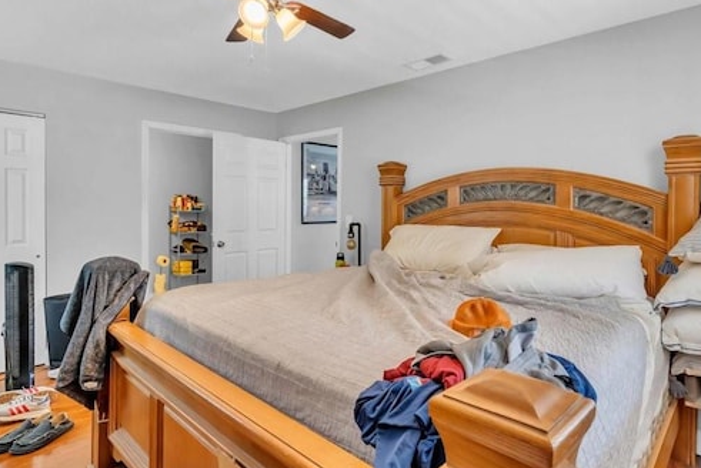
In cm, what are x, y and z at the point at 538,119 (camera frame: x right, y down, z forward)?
(125, -76, 289)

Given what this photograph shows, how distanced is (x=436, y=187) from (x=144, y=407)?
95.6 inches

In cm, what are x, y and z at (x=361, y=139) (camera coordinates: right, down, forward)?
(11, -89, 412)

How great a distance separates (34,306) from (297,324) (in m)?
2.88

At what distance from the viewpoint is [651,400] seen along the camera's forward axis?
5.31 ft

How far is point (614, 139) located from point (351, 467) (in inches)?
97.8

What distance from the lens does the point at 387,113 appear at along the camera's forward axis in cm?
388

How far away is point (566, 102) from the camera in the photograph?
2763 millimetres

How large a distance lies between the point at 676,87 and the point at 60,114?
4290 mm

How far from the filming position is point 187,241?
5142 millimetres

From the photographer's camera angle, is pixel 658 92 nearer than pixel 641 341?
No

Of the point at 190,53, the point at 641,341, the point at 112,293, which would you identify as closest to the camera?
the point at 641,341

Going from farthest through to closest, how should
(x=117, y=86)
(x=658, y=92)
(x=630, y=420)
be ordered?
(x=117, y=86) > (x=658, y=92) > (x=630, y=420)

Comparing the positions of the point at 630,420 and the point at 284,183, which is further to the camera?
the point at 284,183

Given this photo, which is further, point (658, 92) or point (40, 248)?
point (40, 248)

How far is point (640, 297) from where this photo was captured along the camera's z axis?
2059mm

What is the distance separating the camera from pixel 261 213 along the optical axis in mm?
4719

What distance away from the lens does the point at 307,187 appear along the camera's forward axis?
536 cm

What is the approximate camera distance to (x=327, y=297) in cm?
212

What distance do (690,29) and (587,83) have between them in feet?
1.78

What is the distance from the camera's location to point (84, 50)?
121 inches

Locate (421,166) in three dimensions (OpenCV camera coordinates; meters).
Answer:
(0.59, -0.56, 3.62)

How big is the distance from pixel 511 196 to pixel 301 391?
2307 mm
